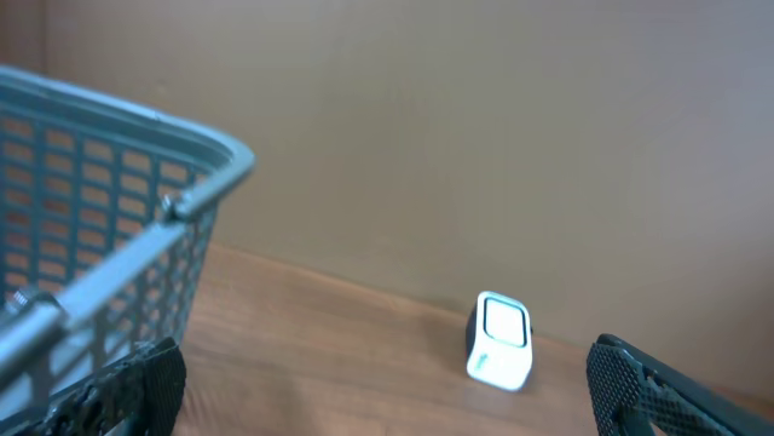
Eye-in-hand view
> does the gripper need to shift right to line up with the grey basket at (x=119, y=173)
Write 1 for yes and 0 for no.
0
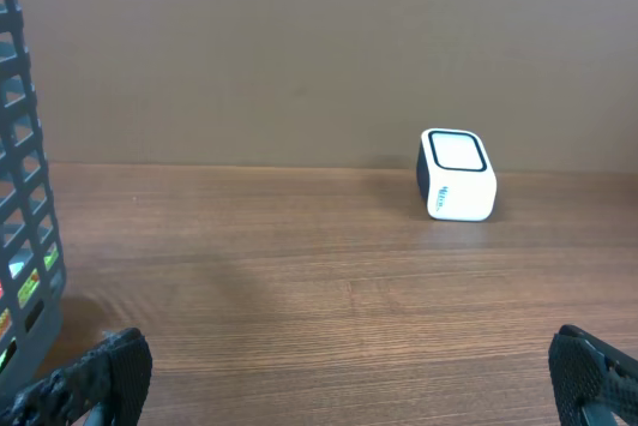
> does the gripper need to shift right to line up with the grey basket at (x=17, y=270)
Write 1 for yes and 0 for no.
0
